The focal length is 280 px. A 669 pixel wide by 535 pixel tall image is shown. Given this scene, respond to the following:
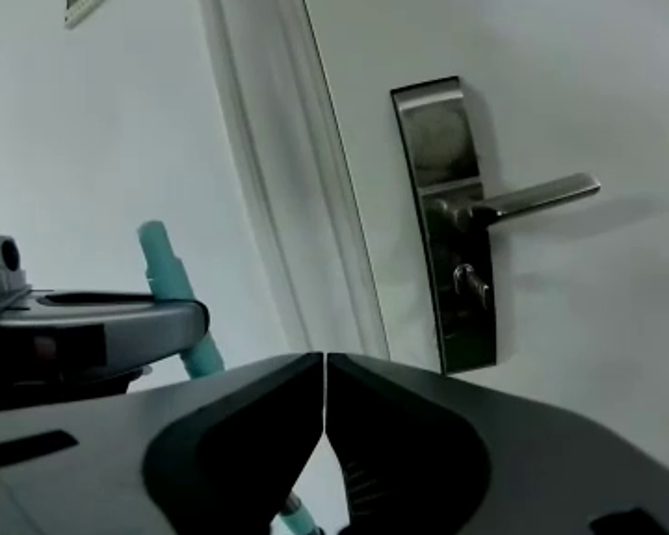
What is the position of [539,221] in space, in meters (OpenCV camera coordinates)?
(0.219, -0.040, 0.259)

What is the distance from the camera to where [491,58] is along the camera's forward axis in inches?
8.16

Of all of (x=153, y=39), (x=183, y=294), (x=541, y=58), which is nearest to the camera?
(x=183, y=294)

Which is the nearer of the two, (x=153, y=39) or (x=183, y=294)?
(x=183, y=294)

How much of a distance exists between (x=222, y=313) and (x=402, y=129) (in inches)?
12.13

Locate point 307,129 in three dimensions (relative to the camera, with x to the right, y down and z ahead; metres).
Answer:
(-0.028, -0.139, 0.259)

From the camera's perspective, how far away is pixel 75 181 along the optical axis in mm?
332

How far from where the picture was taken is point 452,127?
23.5 cm

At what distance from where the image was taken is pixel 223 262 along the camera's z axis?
1.090ft

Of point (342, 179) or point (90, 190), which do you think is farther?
point (90, 190)

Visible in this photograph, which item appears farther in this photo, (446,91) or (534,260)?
(534,260)

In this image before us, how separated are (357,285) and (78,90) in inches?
19.62

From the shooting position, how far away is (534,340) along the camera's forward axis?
12.18 inches

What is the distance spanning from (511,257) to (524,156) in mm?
107

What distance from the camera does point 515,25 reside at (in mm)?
188

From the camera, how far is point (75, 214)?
1.156ft

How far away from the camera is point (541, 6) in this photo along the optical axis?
0.173 m

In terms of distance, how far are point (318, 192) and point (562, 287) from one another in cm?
30.0

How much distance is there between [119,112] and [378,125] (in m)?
0.344

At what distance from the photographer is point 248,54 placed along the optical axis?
226 millimetres

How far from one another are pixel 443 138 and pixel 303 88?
15.0 cm

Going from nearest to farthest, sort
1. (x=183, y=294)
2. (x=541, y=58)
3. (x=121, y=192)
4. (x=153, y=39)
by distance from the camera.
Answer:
(x=183, y=294) < (x=541, y=58) < (x=153, y=39) < (x=121, y=192)

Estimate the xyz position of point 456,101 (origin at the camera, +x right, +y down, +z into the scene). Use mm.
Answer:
(119, -155, 225)
